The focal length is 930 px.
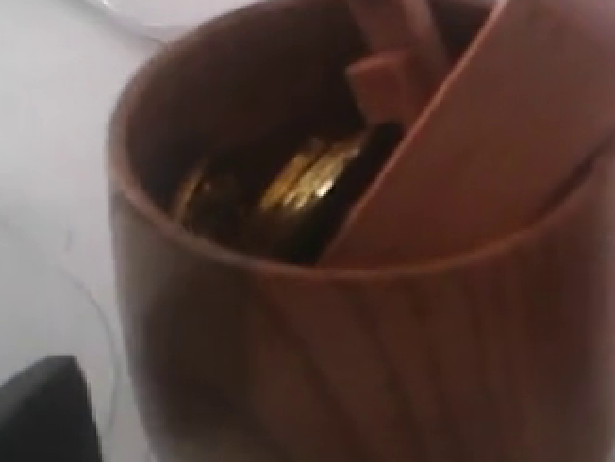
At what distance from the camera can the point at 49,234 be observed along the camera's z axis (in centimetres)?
22.2

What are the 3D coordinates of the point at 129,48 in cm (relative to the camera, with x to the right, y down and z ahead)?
(-5.3, -5.5, 28.7)

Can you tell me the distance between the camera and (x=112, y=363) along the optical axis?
0.627 feet

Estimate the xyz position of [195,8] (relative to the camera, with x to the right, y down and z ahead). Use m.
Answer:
(-0.036, -0.072, 0.303)

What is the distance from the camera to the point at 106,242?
0.22 metres

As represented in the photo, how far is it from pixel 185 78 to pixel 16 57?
0.17 metres

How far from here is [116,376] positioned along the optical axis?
0.19 metres

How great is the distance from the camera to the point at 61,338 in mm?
195

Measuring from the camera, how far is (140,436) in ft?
0.59

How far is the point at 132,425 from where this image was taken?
0.18 metres

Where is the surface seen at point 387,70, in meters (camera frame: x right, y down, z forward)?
(0.011, -0.022, 0.123)

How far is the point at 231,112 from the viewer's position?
13.7cm

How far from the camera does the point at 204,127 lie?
135mm
